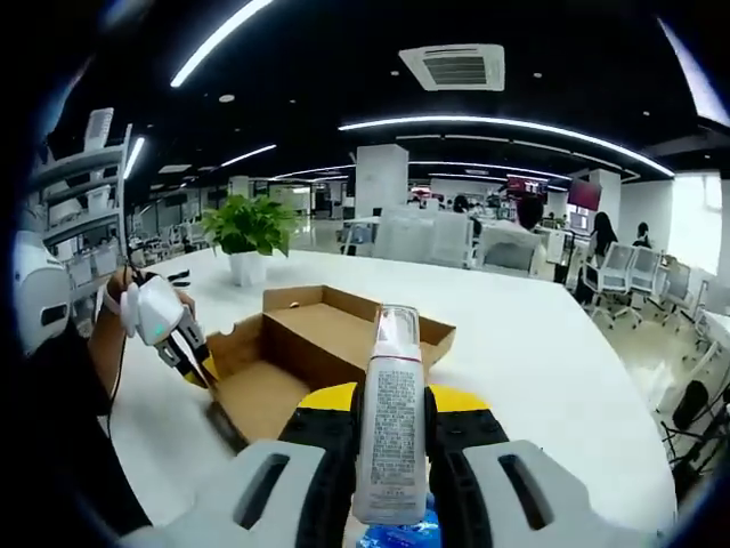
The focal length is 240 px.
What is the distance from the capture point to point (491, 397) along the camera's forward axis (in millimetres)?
325

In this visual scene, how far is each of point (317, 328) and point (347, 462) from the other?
33.1 cm

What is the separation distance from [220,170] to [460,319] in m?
6.370

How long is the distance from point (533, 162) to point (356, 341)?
5798 mm

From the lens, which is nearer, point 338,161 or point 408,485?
point 408,485

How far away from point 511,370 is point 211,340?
0.531 m

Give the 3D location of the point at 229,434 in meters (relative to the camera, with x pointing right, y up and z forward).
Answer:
(-0.210, -0.213, 0.232)

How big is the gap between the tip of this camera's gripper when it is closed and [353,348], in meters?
0.205

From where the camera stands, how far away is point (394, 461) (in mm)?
76

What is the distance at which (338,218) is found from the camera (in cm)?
519.5

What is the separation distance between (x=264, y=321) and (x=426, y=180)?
519.8 centimetres

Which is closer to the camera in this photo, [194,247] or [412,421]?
[412,421]

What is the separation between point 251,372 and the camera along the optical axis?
362mm

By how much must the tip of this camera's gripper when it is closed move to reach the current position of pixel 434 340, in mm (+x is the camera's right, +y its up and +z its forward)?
(74, -44, 252)

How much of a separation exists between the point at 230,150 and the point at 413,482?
19.175ft

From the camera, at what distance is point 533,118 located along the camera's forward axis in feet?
7.934

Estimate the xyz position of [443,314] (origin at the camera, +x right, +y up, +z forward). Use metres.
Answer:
(0.161, -0.090, 0.614)

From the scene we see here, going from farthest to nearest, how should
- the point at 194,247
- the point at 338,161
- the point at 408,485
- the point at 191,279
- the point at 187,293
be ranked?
the point at 338,161 > the point at 194,247 > the point at 191,279 > the point at 187,293 > the point at 408,485

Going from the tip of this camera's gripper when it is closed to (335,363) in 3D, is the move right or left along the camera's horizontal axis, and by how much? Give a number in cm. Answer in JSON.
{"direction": "left", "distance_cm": 7.1}

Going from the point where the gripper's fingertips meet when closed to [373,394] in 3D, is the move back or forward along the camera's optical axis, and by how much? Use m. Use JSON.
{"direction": "back", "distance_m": 0.025}

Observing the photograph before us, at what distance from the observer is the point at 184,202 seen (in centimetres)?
414.9

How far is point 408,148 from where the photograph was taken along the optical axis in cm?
488.6

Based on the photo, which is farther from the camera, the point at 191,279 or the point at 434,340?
the point at 191,279

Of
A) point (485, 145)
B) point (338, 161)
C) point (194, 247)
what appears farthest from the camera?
point (338, 161)

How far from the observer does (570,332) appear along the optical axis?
483 mm

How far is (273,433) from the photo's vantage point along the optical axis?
0.250 meters

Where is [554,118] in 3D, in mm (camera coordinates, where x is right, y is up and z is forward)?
(2500, 2336, 2186)
